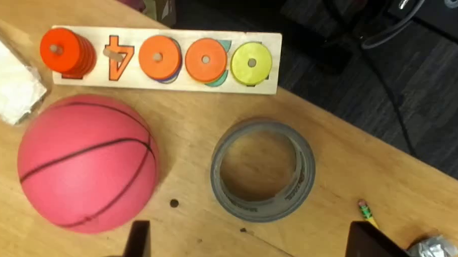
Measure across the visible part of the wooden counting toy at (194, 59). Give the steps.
Physical size ≈ 20.8 cm
Endpoints: (41, 54), (278, 63)
Size in pixels = √((278 − 41)² + (63 − 54)²) = 237 px
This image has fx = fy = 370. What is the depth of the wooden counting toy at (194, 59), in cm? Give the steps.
Depth = focal length × physical size ÷ size in pixels = 370 × 20.8 ÷ 237 = 32.5 cm
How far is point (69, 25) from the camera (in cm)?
35.9
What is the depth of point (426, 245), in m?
0.357
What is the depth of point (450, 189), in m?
0.358
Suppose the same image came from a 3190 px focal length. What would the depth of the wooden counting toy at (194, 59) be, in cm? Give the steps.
Depth = focal length × physical size ÷ size in pixels = 3190 × 20.8 ÷ 237 = 280.0 cm
